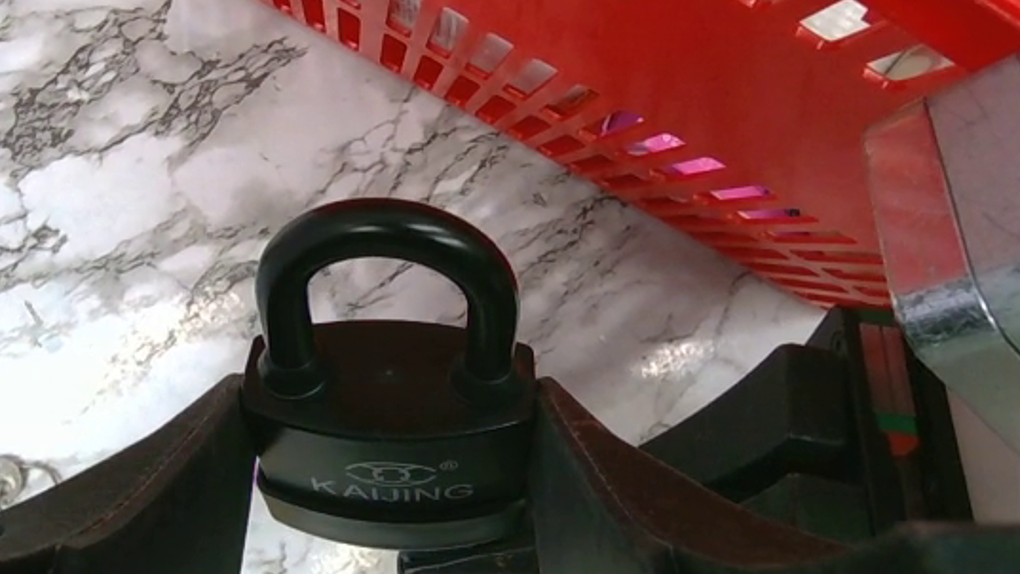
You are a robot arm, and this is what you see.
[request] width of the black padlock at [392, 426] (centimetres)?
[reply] 5.3 cm
